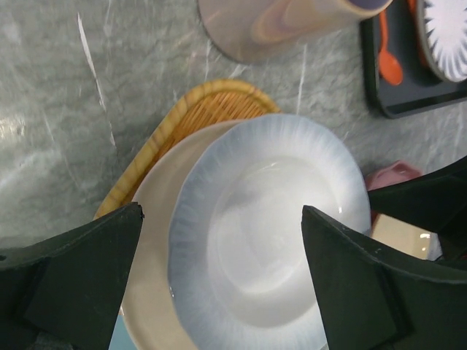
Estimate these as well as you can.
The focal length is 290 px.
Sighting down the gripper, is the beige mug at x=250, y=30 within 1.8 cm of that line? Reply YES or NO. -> NO
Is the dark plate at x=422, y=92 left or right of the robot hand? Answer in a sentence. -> With respect to the fingers, the dark plate at x=422, y=92 is located on the right.
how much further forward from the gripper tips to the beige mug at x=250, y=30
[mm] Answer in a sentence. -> Along the gripper's pointing direction, the beige mug at x=250, y=30 lies ahead of the fingertips by 123 mm.
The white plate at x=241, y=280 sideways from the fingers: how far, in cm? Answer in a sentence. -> Relative to the jaws, the side-to-side position of the white plate at x=241, y=280 is 1.3 cm right.
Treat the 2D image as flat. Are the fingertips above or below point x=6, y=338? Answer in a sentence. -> The fingertips appear above point x=6, y=338 in the 2D image.
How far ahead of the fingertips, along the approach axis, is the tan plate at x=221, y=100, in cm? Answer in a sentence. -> Moving straight along its axis, the tool tip reaches the level of the tan plate at x=221, y=100 after 10.5 cm.
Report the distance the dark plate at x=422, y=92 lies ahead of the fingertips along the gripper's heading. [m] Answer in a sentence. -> The fingertips would draw even with the dark plate at x=422, y=92 after a forward move of 0.278 m.
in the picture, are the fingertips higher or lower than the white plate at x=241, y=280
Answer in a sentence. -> In the picture, the fingertips appear higher than the white plate at x=241, y=280.
